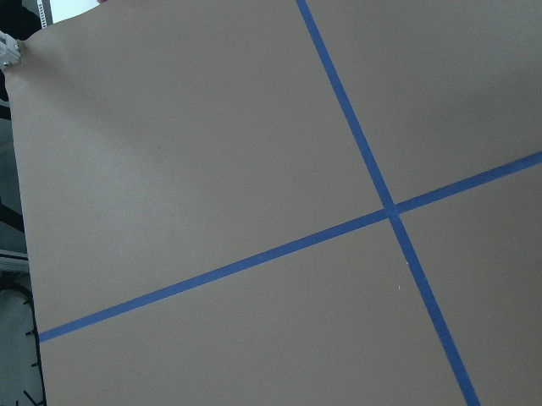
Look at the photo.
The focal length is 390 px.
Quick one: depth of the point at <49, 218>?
Looks like 0.457 meters.
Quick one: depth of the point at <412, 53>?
Looks like 0.398 meters.
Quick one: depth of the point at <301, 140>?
Looks like 0.405 meters.
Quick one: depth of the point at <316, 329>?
Looks like 0.360 meters.
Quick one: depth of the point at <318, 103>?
Looks like 0.410 meters.
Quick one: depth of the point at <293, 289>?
Looks like 0.373 meters.
